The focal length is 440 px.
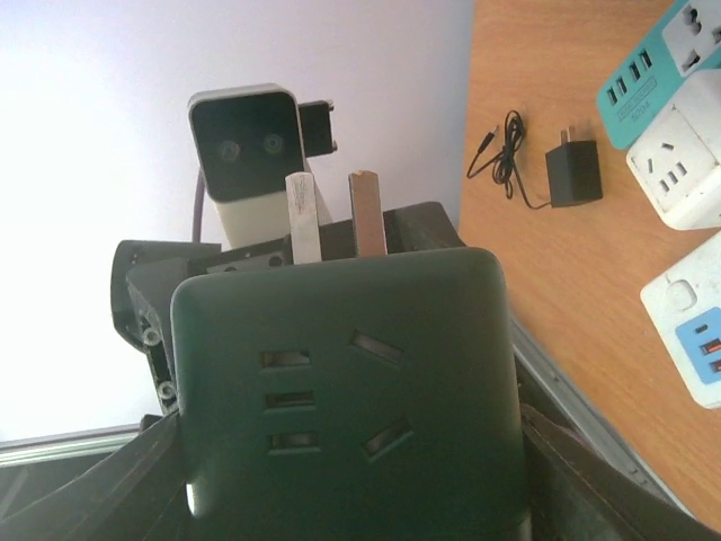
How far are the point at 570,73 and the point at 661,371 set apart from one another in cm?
24.8

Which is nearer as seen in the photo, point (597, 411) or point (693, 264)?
point (693, 264)

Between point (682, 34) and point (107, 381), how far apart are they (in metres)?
0.843

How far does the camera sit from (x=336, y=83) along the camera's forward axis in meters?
0.607

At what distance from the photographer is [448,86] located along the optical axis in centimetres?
62.9

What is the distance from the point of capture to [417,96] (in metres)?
0.630

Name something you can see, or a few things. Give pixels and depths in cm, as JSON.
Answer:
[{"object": "cube", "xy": [349, 395], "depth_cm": 6.8}, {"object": "black charger", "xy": [575, 174], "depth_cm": 34.9}]

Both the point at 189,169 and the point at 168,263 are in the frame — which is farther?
the point at 189,169

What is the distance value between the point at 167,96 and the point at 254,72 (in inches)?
4.65

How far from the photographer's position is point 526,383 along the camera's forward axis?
1.570ft

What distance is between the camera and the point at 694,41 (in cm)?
22.9

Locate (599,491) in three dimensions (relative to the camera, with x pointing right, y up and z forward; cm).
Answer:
(3.3, -3.0, 5.9)

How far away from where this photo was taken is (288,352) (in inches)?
2.73

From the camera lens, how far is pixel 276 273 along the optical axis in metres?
0.074

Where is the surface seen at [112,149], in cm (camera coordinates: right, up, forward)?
(-33.1, 16.0, 59.4)

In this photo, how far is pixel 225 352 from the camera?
7.0cm

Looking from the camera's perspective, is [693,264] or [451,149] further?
[451,149]
